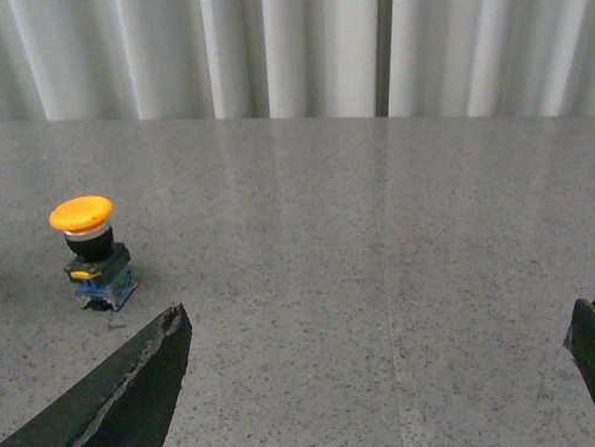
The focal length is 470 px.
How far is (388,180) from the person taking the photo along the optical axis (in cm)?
50.6

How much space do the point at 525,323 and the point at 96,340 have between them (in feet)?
0.955

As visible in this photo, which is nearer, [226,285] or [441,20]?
[226,285]

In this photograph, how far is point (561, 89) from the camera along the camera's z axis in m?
0.653

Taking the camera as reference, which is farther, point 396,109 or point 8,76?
point 8,76

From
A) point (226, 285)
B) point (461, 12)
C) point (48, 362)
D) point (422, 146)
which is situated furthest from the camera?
point (461, 12)

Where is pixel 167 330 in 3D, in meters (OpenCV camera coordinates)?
(-0.024, 0.020, 0.091)

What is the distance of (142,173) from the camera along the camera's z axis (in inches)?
21.61

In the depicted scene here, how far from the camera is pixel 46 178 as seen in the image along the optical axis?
0.546 meters

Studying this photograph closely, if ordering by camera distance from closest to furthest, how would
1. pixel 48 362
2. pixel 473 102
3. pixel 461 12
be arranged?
1. pixel 48 362
2. pixel 461 12
3. pixel 473 102

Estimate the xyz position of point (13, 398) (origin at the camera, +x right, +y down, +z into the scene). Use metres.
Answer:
(-0.166, 0.103, 0.287)

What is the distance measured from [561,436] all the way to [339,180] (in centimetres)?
32.6

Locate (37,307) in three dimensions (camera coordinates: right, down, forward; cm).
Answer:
(-19.0, 6.1, 35.7)

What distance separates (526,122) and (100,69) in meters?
0.640

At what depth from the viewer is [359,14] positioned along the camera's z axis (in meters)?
0.624

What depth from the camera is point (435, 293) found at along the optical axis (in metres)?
0.346

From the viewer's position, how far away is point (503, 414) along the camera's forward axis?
0.257m

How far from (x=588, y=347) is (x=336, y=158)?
0.485m

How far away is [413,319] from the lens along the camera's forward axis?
0.325 meters

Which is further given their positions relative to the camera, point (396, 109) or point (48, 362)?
point (396, 109)

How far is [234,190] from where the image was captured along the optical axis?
0.502 m

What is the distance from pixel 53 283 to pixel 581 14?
69.1cm
